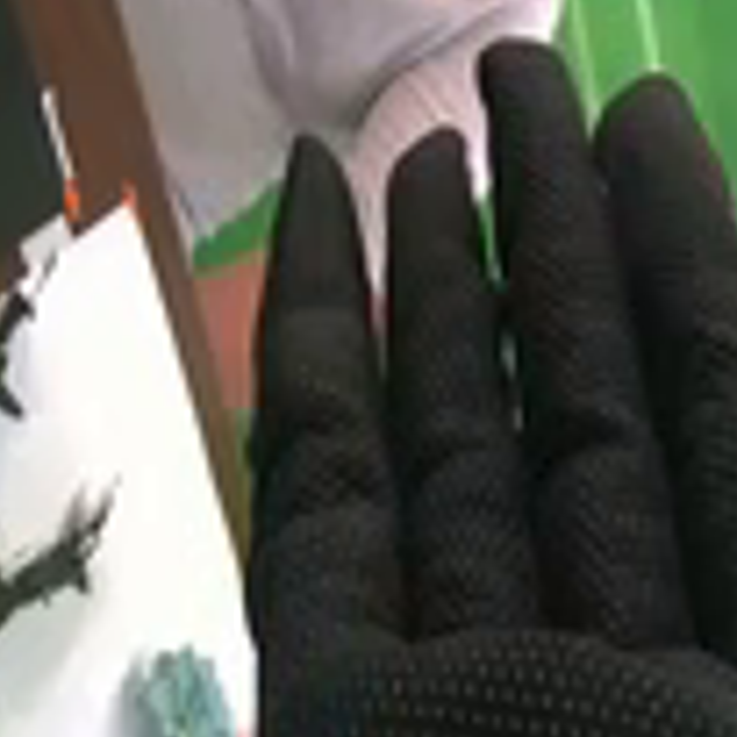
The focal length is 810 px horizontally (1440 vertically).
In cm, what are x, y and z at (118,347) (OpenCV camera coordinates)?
(-11.4, -0.6, 41.0)

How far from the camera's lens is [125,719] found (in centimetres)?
34.8

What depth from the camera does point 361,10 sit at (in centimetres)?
73.4

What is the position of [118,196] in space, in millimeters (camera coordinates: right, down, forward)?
(-125, -50, 445)

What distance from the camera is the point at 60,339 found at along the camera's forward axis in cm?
36.3

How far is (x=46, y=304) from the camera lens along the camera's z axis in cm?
35.9

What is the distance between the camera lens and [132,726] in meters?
0.35

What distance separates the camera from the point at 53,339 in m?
0.36

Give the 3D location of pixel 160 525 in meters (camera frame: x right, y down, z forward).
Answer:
(-0.095, 0.041, 0.414)

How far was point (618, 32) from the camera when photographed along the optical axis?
4.255 ft

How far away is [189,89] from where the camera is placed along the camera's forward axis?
0.78m

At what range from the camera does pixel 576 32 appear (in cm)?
130.2
